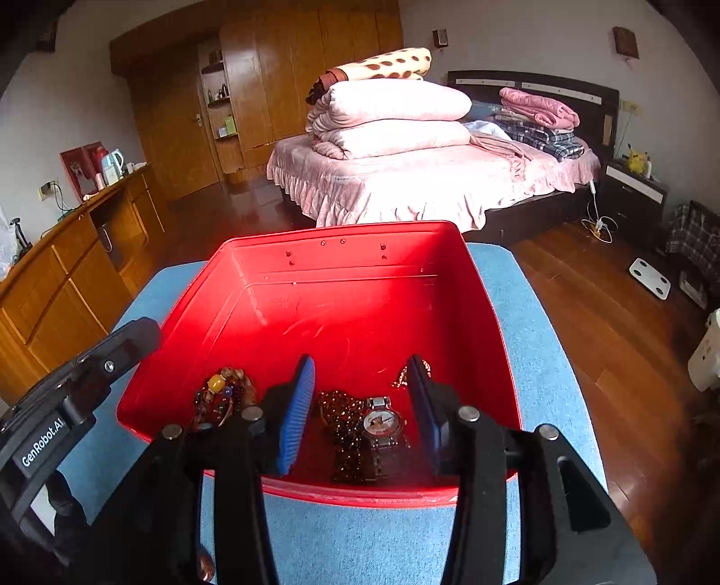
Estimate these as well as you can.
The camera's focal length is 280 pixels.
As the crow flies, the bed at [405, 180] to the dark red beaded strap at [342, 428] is 80.6 centimetres.
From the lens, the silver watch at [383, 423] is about 16.8 centimetres away.
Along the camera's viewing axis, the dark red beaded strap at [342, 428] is 16.7 centimetres out.
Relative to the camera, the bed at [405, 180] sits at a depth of 81.7 centimetres.
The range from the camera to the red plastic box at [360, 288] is 29.7 centimetres.
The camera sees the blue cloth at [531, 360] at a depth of 20.2 centimetres.
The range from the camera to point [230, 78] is 210.4 centimetres.
